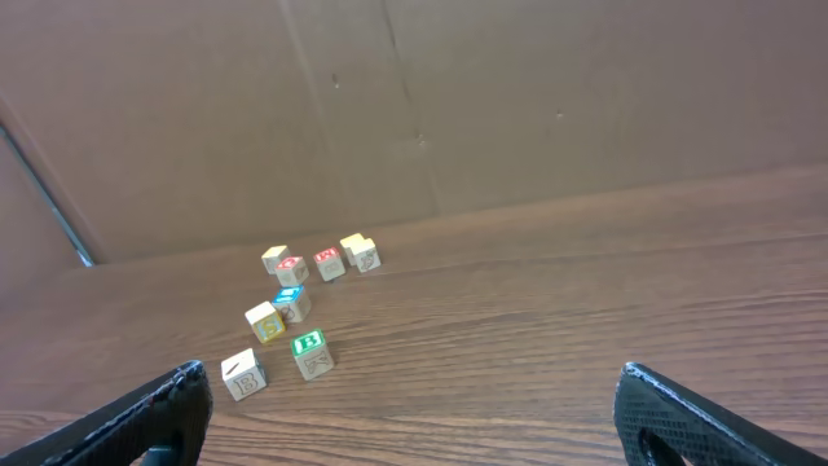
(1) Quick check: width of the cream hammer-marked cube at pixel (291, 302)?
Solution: Around 4cm, I'd say.
